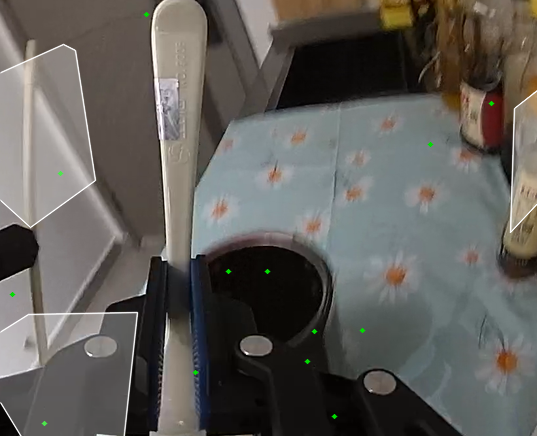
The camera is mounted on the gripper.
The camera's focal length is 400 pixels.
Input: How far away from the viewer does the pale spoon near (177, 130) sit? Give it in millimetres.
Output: 112 millimetres
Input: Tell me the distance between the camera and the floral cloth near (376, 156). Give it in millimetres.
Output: 574 millimetres
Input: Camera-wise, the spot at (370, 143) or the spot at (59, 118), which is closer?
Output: The spot at (370, 143)
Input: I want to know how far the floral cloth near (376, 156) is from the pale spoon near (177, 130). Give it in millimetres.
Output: 502 millimetres
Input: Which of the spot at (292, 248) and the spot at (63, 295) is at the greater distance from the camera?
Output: The spot at (63, 295)
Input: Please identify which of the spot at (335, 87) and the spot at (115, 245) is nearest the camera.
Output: The spot at (335, 87)
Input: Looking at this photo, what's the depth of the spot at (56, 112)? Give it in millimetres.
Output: 1475 millimetres
